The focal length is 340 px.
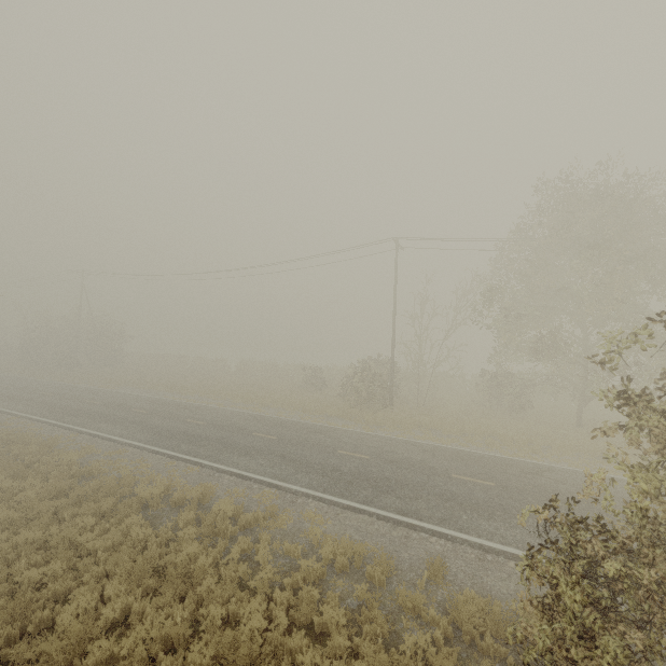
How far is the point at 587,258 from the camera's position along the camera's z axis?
15704 mm

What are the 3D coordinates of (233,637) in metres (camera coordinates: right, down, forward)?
(-1.91, 5.85, 6.64)

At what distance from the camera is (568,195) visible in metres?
18.3

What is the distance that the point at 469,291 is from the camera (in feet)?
77.2

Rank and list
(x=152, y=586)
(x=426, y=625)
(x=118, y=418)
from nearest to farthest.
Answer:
(x=426, y=625) < (x=152, y=586) < (x=118, y=418)

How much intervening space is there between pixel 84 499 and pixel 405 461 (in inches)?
470

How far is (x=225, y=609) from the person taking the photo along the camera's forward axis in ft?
24.7

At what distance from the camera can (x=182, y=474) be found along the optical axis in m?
13.8

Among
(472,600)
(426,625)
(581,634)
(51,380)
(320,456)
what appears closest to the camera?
(581,634)

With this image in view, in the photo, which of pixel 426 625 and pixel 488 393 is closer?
pixel 426 625

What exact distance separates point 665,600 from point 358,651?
202 inches

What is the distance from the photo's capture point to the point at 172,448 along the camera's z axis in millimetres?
16020

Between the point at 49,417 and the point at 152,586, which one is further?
the point at 49,417

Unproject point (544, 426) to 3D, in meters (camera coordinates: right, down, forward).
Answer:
(12.54, 5.57, 20.36)

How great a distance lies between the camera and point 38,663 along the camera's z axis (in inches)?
247

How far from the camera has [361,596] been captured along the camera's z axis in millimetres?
7251

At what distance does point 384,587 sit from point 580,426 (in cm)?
1805

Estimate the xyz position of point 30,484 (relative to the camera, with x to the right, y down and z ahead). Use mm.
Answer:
(-10929, 5507, 12558)

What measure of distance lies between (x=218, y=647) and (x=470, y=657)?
15.3 feet

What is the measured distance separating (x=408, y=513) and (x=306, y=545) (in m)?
3.40

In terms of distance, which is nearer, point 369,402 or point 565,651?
point 565,651

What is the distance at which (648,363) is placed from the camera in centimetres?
2076

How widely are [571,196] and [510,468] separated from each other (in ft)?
46.1
